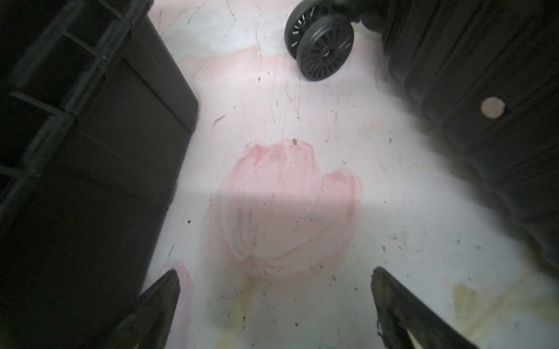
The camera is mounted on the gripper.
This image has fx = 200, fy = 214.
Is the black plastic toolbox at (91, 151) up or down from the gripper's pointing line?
up

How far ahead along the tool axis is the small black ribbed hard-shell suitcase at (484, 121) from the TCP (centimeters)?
4.4 cm

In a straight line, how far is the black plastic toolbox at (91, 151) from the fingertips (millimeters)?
115 mm

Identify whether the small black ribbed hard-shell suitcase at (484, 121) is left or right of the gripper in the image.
right

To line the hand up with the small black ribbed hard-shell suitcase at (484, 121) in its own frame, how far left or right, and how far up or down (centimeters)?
11.3 cm to the right, then 6.2 cm up

